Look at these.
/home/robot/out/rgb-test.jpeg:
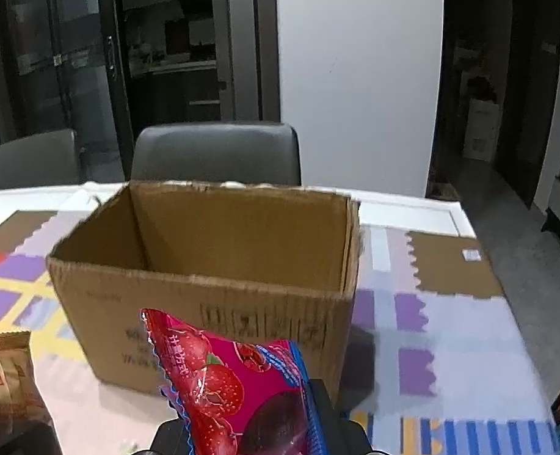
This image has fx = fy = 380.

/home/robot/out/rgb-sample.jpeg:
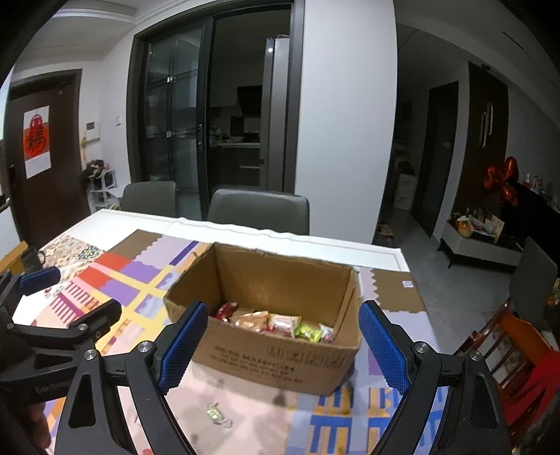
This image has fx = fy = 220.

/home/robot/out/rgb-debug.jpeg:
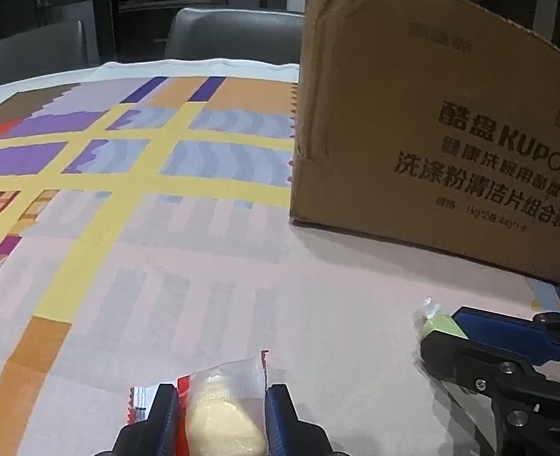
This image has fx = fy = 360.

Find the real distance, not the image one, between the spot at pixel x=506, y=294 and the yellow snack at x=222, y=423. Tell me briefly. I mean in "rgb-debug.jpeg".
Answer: Approximately 198mm.
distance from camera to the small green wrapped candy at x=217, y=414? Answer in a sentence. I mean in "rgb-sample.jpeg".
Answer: It's roughly 218mm from the lens.
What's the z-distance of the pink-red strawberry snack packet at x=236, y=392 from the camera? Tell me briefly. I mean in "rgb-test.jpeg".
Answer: Approximately 83mm.
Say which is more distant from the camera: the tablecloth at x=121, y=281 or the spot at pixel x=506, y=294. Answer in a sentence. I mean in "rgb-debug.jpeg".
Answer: The spot at pixel x=506, y=294 is farther.
